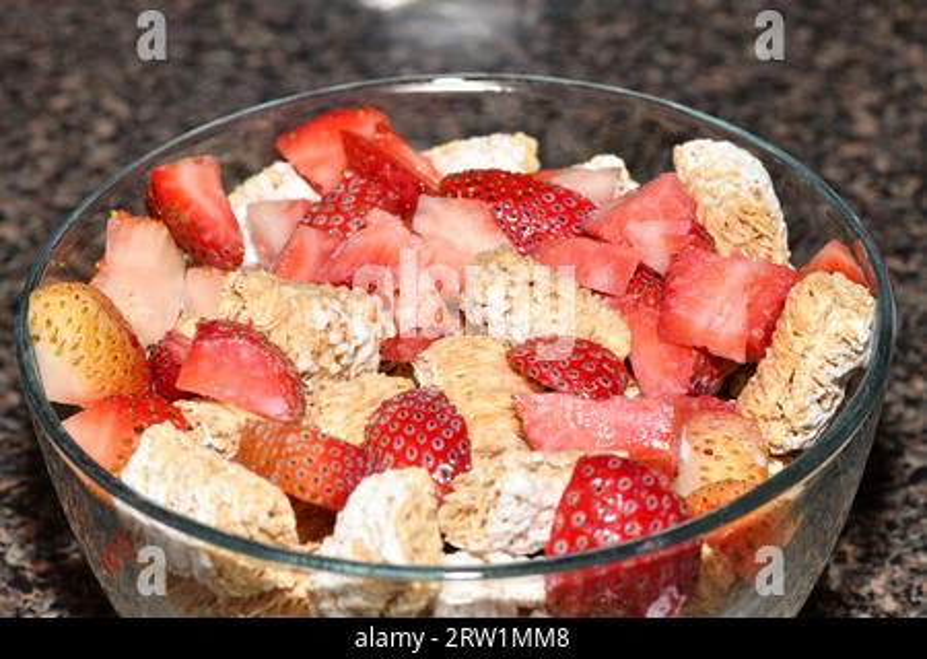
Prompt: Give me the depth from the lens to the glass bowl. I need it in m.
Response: 0.391 m

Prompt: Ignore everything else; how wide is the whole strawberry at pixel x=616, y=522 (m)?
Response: 0.025 m

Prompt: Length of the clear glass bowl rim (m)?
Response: 0.148 m

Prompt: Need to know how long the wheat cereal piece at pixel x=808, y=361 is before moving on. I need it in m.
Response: 0.034 m

